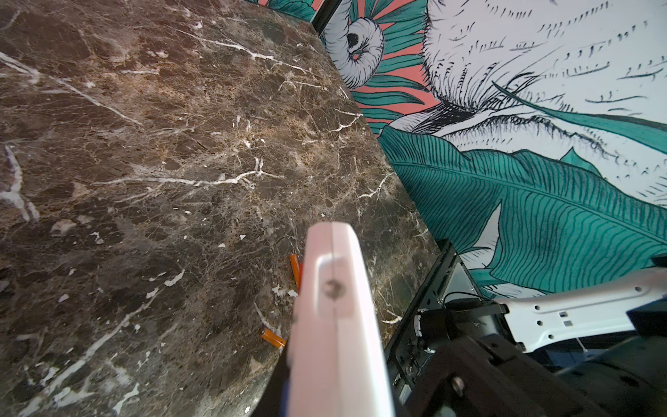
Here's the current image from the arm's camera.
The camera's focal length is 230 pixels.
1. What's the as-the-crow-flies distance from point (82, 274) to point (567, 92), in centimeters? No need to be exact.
77
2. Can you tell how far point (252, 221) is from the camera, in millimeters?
329
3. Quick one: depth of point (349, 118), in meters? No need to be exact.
0.60
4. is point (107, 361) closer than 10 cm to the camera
No
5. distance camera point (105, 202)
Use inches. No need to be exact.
9
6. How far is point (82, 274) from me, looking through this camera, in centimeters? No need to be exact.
21
